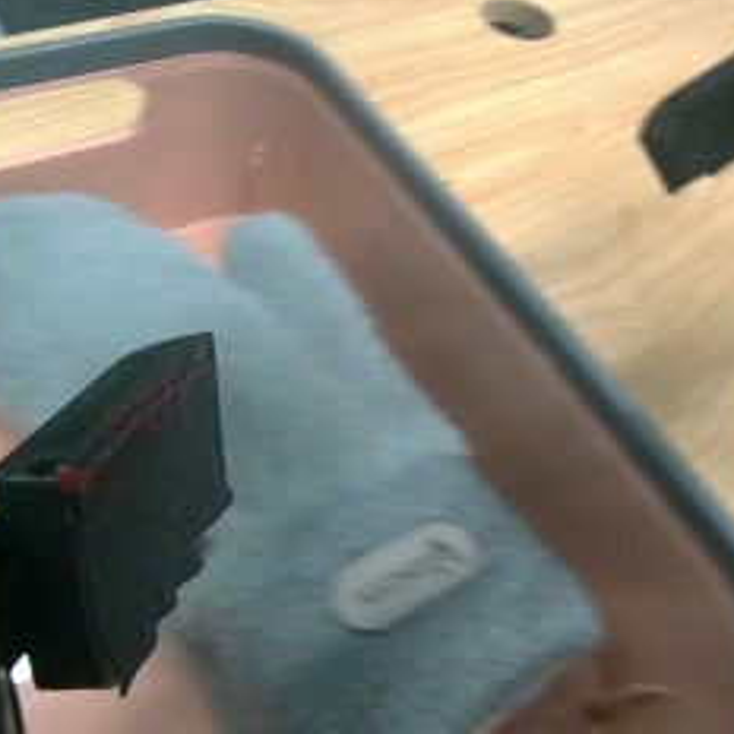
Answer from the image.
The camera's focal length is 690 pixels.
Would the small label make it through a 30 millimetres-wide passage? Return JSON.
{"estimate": true}
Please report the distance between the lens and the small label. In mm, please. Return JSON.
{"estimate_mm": 156}
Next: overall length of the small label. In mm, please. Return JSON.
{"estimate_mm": 37}
